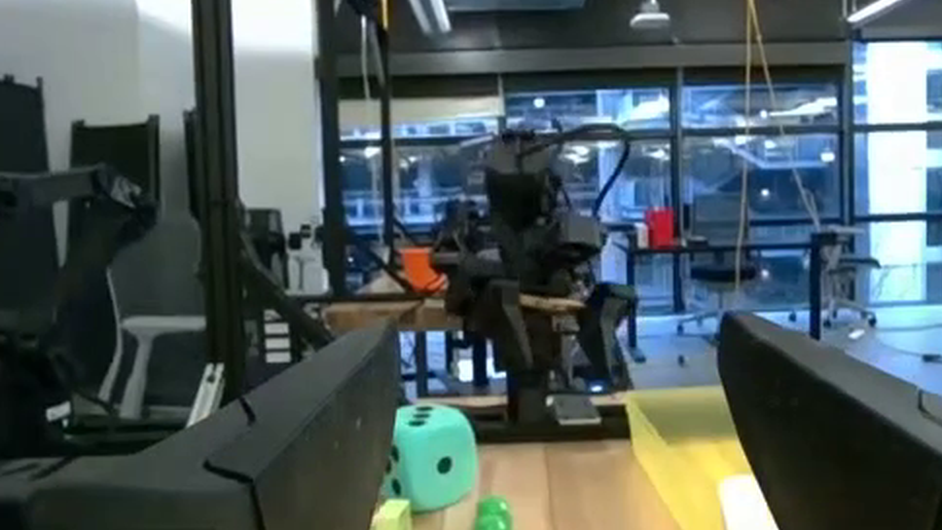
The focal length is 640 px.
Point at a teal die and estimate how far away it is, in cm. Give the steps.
Pixel: (433, 462)
Opposite edges: (424, 511), (443, 405)
Span in the image = √((443 - 424)² + (511 - 405)²) = 108 px
Real span ≈ 9.6 cm
Depth = focal length × real span / span in the image = 640 × 9.6 / 108 = 56.9 cm
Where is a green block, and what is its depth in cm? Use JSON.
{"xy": [390, 521], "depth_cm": 52.1}
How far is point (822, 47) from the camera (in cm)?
430.1
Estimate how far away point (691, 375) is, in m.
3.61
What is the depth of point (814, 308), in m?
4.24
